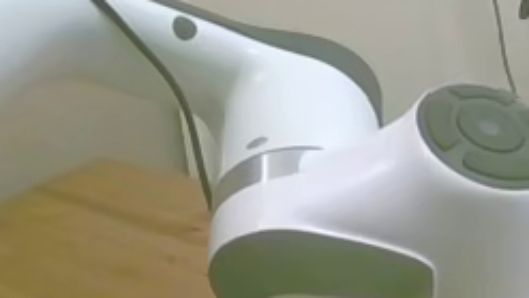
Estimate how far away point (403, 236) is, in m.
0.388
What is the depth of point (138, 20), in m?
0.446
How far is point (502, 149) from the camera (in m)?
0.375
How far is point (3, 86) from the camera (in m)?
0.374
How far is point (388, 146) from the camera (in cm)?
39.2
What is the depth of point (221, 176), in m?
0.445
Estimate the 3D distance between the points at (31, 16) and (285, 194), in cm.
14.6
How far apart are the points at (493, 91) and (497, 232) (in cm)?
6.9
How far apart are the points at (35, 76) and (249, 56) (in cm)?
12.2
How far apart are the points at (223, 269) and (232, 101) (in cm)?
10.4
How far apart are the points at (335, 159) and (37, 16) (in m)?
0.157
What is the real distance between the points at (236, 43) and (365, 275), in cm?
15.2
